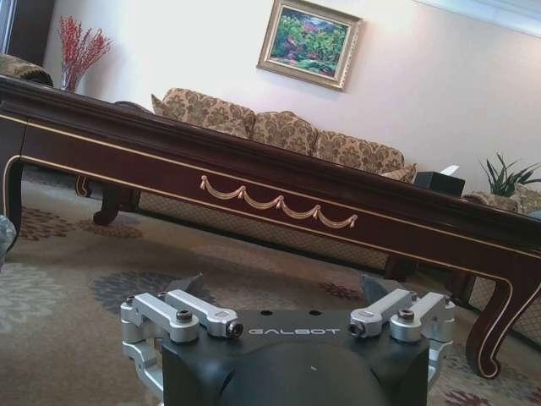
| the counter near (279, 182) depth value (metres) | 0.93 |
| Euclidean distance the counter near (279, 182) to pixel (245, 17) (metres) | 2.52 |
| pixel (294, 113) depth estimate (metres) | 2.97 |
| nearest pick (pixel (195, 175), pixel (379, 50)) | pixel (195, 175) |
